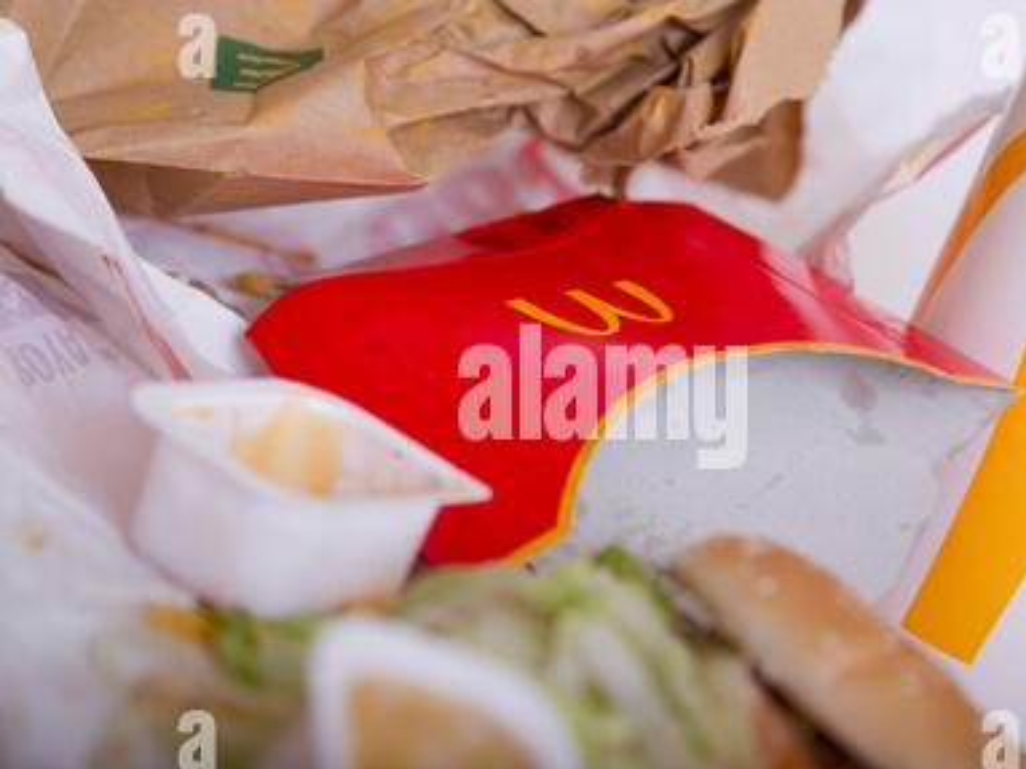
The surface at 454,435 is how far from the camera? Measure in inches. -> 13.9 inches
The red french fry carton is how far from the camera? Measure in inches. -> 13.9 inches
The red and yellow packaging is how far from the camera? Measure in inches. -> 14.9 inches
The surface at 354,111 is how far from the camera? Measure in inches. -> 15.8 inches
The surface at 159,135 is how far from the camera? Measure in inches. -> 15.5 inches
